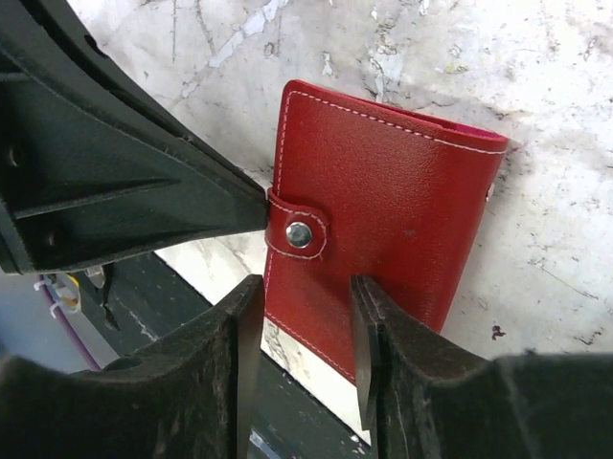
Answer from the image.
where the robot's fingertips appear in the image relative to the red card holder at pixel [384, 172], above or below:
below
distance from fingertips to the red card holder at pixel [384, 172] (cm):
4.9
